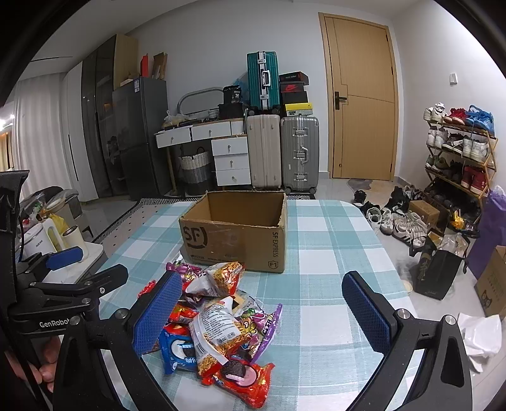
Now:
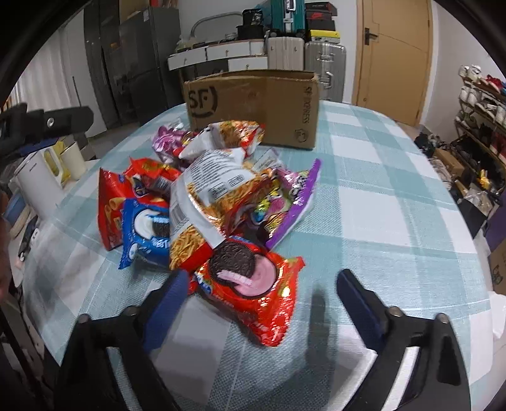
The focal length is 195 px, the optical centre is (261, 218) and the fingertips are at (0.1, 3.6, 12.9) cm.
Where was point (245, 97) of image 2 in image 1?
[228, 238]
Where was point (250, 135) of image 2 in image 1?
[235, 278]
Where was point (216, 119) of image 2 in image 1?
[207, 251]
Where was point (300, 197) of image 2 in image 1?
[268, 335]
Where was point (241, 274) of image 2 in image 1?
[238, 376]
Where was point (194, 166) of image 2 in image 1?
[204, 320]
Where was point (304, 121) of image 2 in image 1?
[274, 255]
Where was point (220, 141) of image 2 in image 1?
[215, 284]
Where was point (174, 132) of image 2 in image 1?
[179, 269]
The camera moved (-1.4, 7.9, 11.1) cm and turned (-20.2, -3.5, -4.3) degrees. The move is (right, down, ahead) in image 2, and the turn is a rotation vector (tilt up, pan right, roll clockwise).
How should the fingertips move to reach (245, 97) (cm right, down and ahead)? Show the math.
Match in image 1: (228, 238)
Lens distortion: too large to triangulate
Estimated depth ~ 23.6 cm
Right of the camera ~ -2.3 cm
Down from the camera ~ -17.2 cm
Offset = (right, down, depth) - fingertips = (-2.3, -17.2, 23.6) - (0.1, 3.6, 12.9) = (-2.4, -20.8, 10.7) cm
Between the fingers? no
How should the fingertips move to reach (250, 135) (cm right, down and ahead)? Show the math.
Match in image 1: (235, 278)
Lens distortion: too large to triangulate
Estimated depth ~ 20.4 cm
Right of the camera ~ -1.3 cm
Down from the camera ~ -9.3 cm
Offset = (right, down, depth) - fingertips = (-1.3, -9.3, 20.4) - (0.1, 3.6, 12.9) = (-1.4, -12.9, 7.5) cm
Between the fingers? no
